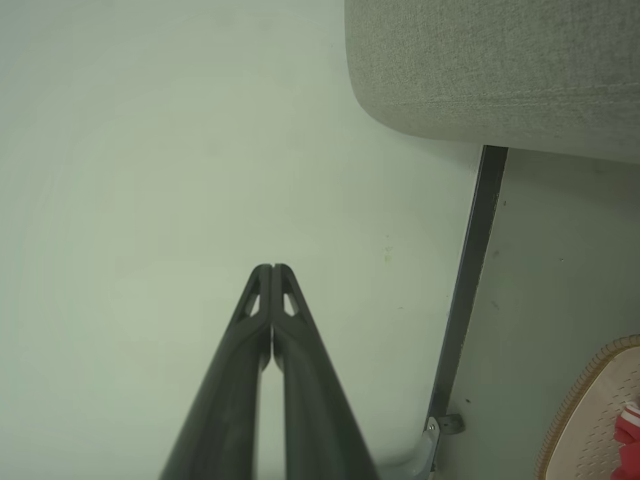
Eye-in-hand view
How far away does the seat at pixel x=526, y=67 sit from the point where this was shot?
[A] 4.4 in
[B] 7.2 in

[B] 7.2 in

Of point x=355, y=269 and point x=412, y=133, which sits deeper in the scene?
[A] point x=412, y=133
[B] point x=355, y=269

[B] point x=355, y=269

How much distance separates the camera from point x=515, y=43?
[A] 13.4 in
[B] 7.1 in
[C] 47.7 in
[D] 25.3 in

[B] 7.1 in

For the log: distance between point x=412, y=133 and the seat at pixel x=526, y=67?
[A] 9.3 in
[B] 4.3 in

[A] 9.3 in

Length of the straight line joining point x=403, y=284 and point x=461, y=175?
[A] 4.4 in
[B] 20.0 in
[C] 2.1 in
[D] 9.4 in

[D] 9.4 in

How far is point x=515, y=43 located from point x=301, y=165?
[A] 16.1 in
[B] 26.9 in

[A] 16.1 in

